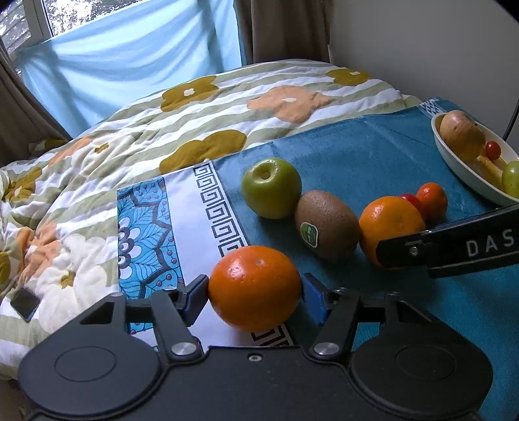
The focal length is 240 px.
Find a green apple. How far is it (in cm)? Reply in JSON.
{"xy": [271, 187], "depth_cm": 19.6}
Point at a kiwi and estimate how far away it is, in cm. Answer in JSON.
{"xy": [326, 225], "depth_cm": 17.1}
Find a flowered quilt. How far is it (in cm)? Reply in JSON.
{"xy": [195, 123], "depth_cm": 75.5}
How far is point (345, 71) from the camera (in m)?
0.913
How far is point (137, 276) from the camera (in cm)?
20.5
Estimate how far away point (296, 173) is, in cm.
20.9
